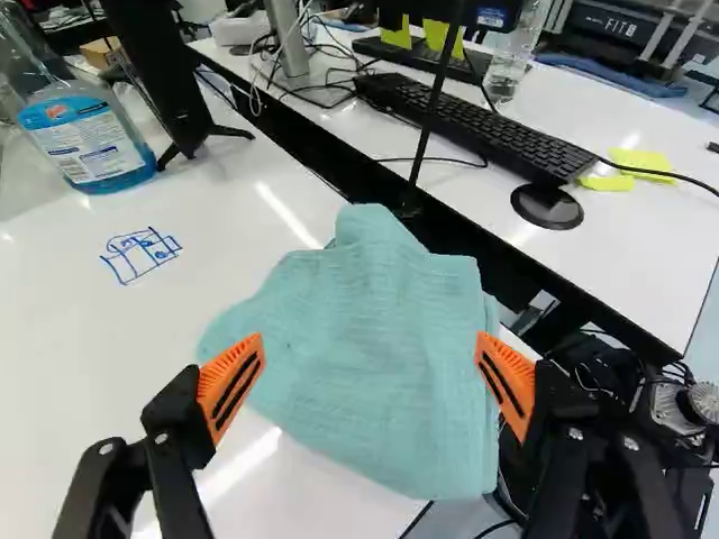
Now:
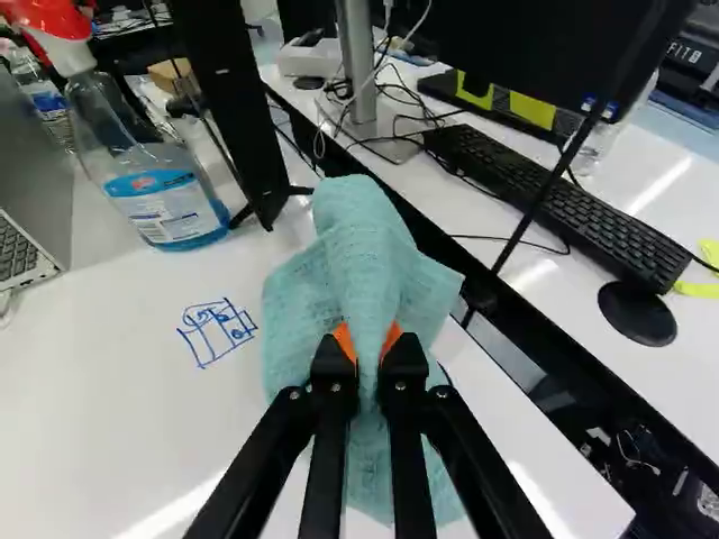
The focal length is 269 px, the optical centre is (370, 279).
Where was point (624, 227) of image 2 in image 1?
[534, 139]
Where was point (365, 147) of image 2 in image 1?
[297, 96]
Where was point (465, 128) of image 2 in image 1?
[395, 75]
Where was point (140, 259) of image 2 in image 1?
[65, 205]
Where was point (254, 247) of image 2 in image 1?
[180, 183]
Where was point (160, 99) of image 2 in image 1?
[91, 72]
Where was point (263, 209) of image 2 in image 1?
[181, 136]
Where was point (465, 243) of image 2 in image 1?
[389, 164]
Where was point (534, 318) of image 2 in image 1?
[453, 220]
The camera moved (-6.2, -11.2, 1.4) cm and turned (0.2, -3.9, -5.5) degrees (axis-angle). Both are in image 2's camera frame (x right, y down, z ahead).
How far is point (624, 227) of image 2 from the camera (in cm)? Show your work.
In image 1: (534, 139)
Lens distortion: small
Corrected for the turn = (534, 139) rotated by (-0.2, 3.9, 5.5) degrees = (573, 152)
Shift in y = 152 - 227 = -75 px
Pixels from centre = 152 - 279 = -127 px
Depth = (focal length * move down - pixels from centre * move ahead) / shift = (269 * (-11.2) - (-127) * 1.4) / (-75) = (-3012.8 - (-177.8)) / (-75) = -2835 / (-75) = 37.8 cm
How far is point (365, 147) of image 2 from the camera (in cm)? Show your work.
In image 1: (297, 96)
Lens distortion: small
Corrected for the turn = (297, 96) rotated by (-0.2, 3.9, 5.5) degrees = (334, 95)
Shift in y = 95 - 147 = -52 px
Pixels from centre = 95 - 279 = -184 px
Depth = (focal length * move down - pixels from centre * move ahead) / shift = (269 * (-11.2) - (-184) * 1.4) / (-52) = (-3012.8 - (-257.6)) / (-52) = -2755.2 / (-52) = 53.0 cm
